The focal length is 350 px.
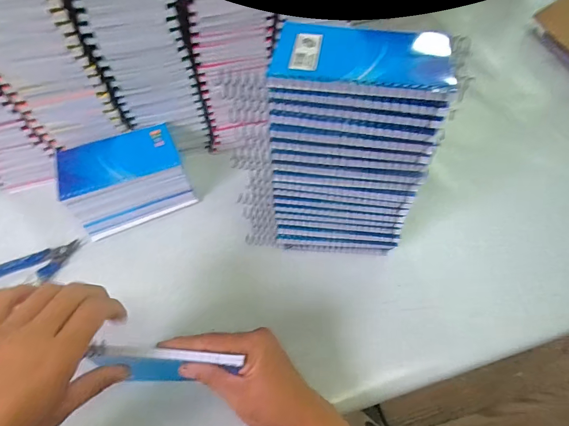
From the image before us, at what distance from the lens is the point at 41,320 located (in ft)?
0.758

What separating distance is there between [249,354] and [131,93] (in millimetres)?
313

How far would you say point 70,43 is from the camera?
1.126 ft

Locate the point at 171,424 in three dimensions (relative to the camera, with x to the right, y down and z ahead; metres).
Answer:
(-0.099, 0.186, 0.310)

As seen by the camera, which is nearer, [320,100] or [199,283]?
[320,100]

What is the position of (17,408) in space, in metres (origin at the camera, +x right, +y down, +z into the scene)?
(-0.154, 0.113, 0.202)

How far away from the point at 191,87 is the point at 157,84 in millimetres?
38

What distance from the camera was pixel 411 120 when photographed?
25.3 cm

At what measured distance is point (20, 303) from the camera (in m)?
0.239

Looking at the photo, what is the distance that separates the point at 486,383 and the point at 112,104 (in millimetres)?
1099

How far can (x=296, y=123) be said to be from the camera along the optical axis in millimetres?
276

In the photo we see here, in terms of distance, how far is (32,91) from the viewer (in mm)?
368

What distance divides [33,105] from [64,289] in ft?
0.783

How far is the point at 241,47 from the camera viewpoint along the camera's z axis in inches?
15.89

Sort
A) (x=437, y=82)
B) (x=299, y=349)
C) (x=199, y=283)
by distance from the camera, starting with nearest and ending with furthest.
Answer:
(x=437, y=82), (x=299, y=349), (x=199, y=283)

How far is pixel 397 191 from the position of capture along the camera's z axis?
1.021 ft

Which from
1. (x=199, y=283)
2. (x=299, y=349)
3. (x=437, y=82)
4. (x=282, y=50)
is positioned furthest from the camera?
(x=199, y=283)

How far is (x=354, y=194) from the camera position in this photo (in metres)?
0.319

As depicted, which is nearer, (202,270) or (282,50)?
(282,50)

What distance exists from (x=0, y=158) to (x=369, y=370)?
490mm

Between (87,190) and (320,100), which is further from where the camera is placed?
(87,190)

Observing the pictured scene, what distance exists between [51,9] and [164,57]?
0.103 m

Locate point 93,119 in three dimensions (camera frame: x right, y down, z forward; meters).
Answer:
(-0.224, -0.110, 0.413)
